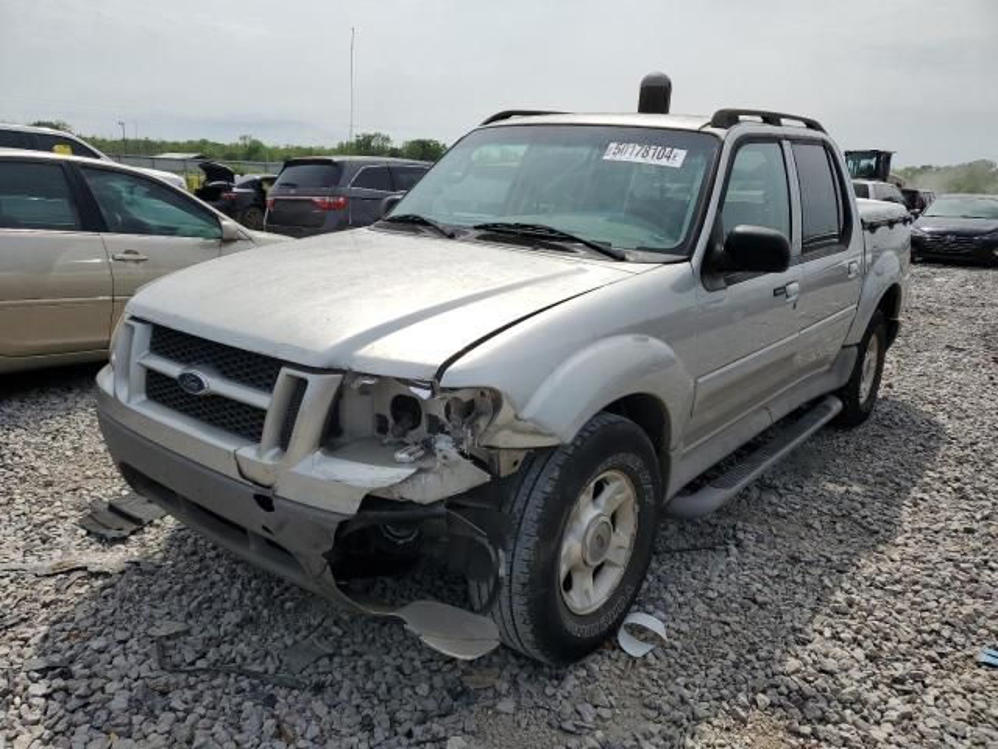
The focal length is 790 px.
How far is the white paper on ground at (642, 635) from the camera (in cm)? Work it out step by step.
Edge pixels: (616, 635), (667, 635)
Real span ≈ 18.6 cm
Span in pixels = 667 − 616 = 51 px
Depth = focal length × real span ÷ span in pixels = 790 × 18.6 ÷ 51 = 288.1 cm
